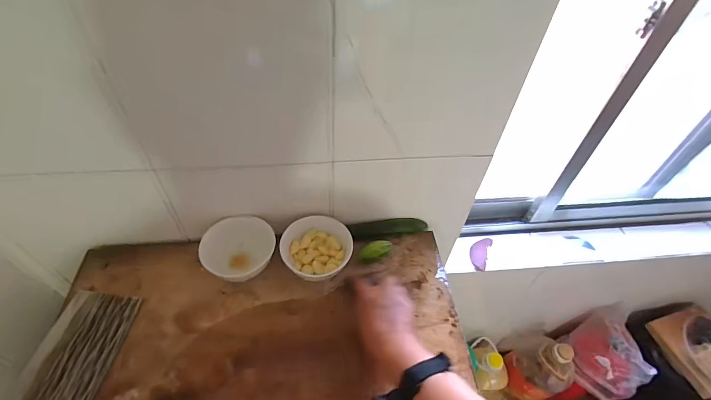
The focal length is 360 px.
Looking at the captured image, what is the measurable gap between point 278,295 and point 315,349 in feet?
0.326

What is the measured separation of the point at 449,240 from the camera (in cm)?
69.4

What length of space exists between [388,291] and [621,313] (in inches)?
35.69

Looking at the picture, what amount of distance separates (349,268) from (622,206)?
2.926 feet

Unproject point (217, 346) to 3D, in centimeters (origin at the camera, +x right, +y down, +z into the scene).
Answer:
(-19.3, 20.5, 50.8)

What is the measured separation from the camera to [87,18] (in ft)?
1.173

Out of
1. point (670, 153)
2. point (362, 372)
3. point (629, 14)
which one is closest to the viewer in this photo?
point (362, 372)

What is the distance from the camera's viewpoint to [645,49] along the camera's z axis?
1.901ft

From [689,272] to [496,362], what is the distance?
0.732m

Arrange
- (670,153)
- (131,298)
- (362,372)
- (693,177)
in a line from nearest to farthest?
(362,372)
(131,298)
(670,153)
(693,177)

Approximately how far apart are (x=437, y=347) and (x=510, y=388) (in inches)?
30.17

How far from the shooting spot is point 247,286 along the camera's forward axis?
559 millimetres

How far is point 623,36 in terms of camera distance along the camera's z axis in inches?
23.69

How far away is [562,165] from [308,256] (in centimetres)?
56.5

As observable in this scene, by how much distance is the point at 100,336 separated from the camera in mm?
496

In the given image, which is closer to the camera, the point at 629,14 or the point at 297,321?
the point at 297,321

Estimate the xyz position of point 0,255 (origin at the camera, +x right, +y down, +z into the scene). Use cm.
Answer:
(-54.5, 8.5, 55.7)

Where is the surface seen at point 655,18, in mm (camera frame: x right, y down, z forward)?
(449, -272, 544)

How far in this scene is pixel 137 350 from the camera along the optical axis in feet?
1.617

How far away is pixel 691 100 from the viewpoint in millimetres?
796

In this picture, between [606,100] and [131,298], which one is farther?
[606,100]

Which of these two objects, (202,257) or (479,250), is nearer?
(202,257)

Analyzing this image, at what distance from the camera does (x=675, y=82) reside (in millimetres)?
852
